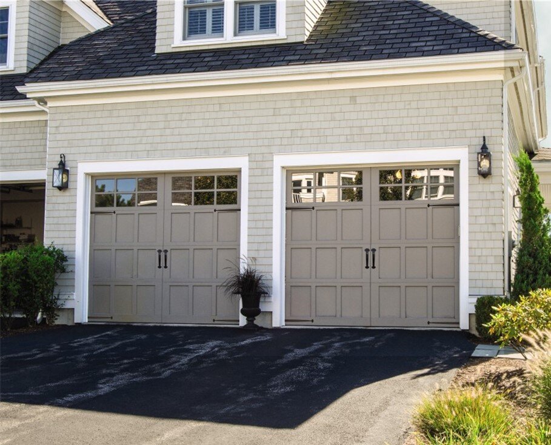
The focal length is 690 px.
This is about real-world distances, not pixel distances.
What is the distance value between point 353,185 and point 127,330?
160 inches

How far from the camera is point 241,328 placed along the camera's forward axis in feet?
33.7

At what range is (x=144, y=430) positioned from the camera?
17.5ft

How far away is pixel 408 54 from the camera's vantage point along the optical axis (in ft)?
32.9

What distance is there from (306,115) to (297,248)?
2.04 m

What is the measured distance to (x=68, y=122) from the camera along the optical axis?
456 inches

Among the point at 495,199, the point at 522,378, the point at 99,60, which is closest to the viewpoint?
the point at 522,378

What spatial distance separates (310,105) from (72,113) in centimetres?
410

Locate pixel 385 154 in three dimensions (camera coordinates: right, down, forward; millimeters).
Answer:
(1624, -995, 10125)

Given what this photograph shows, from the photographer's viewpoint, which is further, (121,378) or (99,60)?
(99,60)

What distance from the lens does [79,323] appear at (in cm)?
1135

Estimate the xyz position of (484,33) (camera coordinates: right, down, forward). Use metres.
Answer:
(3.07, -2.78, 10.10)

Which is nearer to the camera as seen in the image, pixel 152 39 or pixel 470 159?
pixel 470 159

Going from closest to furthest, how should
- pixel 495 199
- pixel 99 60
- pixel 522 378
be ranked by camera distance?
pixel 522 378, pixel 495 199, pixel 99 60

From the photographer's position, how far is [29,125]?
42.4 feet

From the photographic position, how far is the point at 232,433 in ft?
17.2

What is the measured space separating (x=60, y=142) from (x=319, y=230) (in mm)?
4679

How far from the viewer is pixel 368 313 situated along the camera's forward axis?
1019cm

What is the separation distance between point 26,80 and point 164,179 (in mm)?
2976

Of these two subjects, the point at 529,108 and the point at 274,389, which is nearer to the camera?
the point at 274,389

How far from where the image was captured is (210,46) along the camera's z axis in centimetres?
1140

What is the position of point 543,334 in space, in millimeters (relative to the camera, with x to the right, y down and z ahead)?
(2559, 1068, 6570)

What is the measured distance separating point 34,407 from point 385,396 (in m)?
3.11
